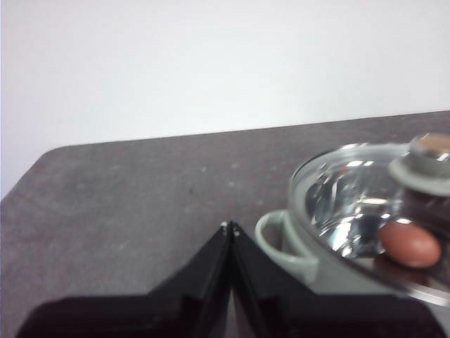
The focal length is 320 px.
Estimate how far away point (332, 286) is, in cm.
24.4
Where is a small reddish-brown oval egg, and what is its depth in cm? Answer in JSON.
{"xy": [411, 243], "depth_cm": 33.8}
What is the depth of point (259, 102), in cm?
79.6
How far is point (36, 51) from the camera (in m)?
0.661
